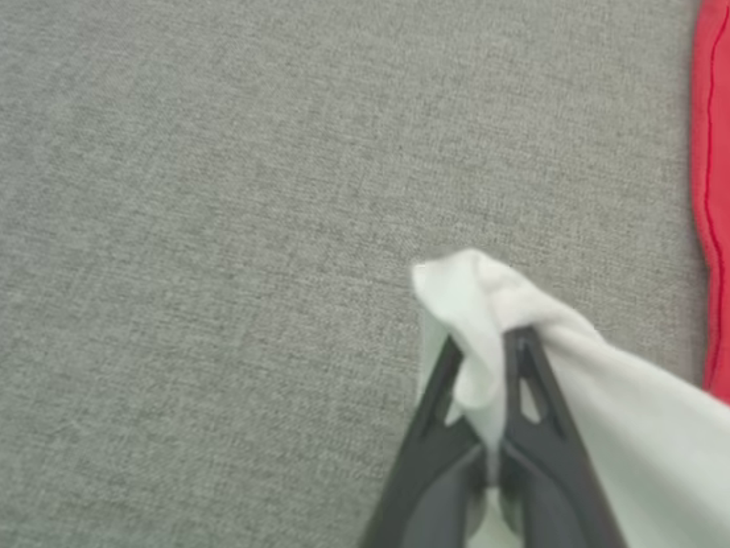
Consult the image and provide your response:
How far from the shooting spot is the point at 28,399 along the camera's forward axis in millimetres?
143

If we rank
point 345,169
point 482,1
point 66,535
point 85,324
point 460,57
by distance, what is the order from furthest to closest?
point 482,1, point 460,57, point 345,169, point 85,324, point 66,535

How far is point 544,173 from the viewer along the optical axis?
0.184m

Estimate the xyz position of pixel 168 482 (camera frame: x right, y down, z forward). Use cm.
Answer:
(-3.9, 4.2, 13.3)

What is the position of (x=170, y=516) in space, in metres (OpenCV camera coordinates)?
(-0.037, 0.047, 0.130)

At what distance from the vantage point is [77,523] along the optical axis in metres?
0.130

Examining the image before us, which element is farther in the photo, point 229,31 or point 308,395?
point 229,31

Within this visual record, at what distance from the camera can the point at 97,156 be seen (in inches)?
7.17

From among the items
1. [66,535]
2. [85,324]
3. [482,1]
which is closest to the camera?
[66,535]

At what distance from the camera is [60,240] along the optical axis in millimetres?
166

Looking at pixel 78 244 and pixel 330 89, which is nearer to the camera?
pixel 78 244

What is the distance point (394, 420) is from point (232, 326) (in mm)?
43

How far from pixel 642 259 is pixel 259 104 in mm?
118

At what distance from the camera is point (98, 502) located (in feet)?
0.432

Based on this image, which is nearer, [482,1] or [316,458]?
[316,458]

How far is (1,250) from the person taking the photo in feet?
0.538

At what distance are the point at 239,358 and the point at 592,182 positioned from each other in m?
0.109

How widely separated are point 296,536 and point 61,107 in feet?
0.447

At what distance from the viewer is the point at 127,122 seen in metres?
0.190

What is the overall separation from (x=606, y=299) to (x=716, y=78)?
110 millimetres

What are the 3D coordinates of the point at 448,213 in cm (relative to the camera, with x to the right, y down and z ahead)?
(2.3, -1.7, 17.3)

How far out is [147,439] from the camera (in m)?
0.138

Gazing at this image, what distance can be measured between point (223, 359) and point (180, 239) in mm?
36
